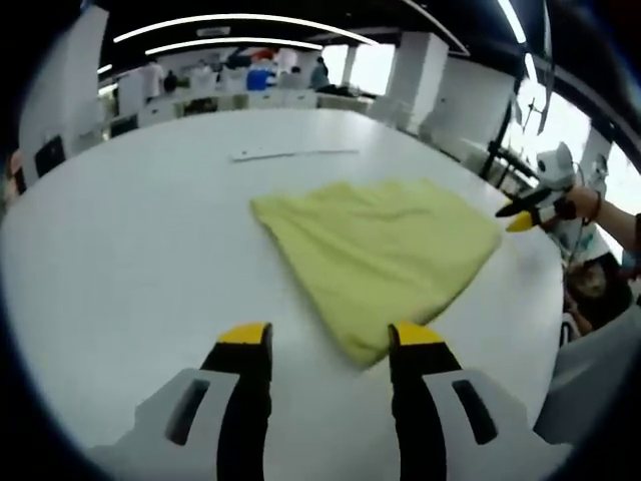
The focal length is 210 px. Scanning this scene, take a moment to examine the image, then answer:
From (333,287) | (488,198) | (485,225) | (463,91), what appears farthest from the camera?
(463,91)

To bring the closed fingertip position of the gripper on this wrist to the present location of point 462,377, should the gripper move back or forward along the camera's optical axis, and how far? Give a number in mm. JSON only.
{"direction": "back", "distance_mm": 69}

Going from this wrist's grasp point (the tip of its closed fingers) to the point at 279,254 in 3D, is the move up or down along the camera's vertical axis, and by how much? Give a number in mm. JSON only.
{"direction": "up", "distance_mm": 34}

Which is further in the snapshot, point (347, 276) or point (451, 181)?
point (451, 181)

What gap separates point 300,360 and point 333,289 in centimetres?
6.3

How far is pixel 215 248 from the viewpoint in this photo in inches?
7.26

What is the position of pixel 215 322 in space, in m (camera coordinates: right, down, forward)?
(-0.083, 0.063, 0.132)

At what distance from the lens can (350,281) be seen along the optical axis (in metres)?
0.176

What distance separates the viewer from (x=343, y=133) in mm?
579

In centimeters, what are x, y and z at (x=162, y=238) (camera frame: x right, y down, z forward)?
(-17.8, 0.3, 17.7)

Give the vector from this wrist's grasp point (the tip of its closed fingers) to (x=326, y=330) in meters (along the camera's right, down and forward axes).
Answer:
(0.000, 0.018, 0.021)

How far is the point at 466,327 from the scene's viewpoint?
0.158m

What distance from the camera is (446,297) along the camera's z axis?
0.593 feet

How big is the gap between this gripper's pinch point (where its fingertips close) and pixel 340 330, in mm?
27

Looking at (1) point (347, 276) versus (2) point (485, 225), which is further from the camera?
(2) point (485, 225)

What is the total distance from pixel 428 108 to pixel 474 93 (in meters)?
1.171

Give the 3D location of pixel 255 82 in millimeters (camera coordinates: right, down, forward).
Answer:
(-773, -1626, 1728)

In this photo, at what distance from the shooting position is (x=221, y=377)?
56 millimetres

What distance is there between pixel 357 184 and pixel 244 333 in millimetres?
286

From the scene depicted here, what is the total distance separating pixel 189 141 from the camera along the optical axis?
40.4 centimetres

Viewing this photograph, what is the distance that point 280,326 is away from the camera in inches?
5.58

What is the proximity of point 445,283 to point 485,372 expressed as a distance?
105 millimetres

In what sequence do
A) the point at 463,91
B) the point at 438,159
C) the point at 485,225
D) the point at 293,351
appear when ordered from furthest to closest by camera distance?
the point at 463,91
the point at 438,159
the point at 485,225
the point at 293,351

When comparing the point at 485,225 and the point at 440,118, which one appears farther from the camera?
the point at 440,118

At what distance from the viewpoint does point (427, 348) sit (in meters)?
0.080

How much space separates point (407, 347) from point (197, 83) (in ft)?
7.634

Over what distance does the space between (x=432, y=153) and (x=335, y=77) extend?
5725 millimetres
